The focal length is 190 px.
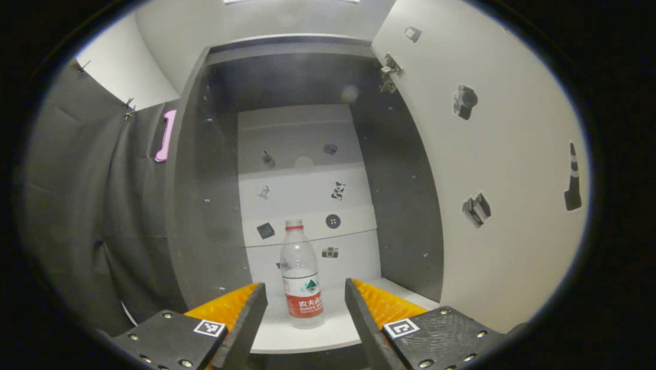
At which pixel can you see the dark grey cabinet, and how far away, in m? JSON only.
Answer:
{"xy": [206, 208], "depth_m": 0.260}

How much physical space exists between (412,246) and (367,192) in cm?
24.4

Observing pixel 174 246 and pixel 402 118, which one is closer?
pixel 174 246

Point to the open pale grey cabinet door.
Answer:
[497,167]

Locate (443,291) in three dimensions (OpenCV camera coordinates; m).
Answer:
(0.210, 0.206, 0.230)

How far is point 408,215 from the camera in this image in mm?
371

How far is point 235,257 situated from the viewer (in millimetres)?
353

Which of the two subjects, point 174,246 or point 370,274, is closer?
point 174,246

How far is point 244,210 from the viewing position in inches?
18.92

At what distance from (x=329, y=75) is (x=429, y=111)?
30.0cm

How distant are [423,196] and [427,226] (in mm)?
63

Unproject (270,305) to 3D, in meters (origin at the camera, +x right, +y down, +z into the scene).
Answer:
(-0.135, 0.347, 0.368)

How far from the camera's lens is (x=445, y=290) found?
228mm

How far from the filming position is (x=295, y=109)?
59.7 centimetres

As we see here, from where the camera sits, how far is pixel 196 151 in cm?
24.3

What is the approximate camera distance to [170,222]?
160mm

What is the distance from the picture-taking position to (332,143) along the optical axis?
583 millimetres

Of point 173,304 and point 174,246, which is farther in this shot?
point 173,304

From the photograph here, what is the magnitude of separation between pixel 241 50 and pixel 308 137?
0.36 metres
